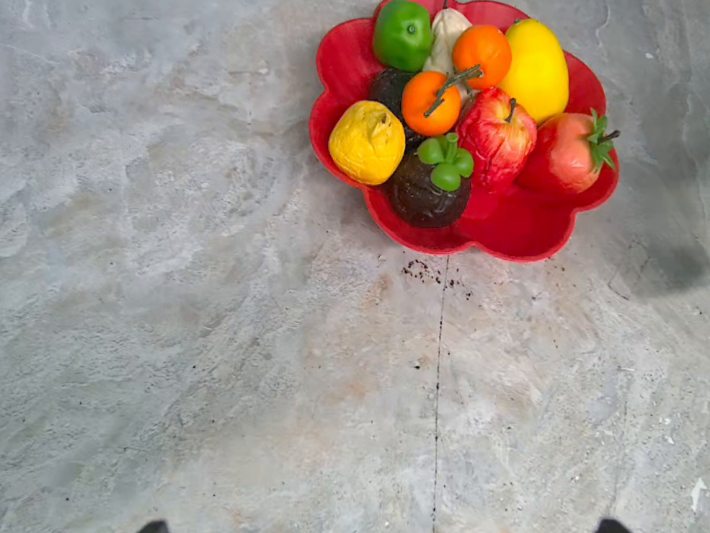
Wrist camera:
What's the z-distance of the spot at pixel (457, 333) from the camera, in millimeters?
362 millimeters, roughly.
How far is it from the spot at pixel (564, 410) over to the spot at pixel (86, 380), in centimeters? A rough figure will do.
roughly 33 centimeters
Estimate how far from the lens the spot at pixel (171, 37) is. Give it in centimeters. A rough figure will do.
About 45 centimeters from the camera.
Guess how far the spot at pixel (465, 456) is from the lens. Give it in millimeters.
The spot at pixel (465, 456) sits about 328 millimeters away.
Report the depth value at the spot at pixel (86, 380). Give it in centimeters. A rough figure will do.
The camera is 33 centimeters from the spot at pixel (86, 380).
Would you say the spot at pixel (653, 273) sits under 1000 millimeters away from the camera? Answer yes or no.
yes
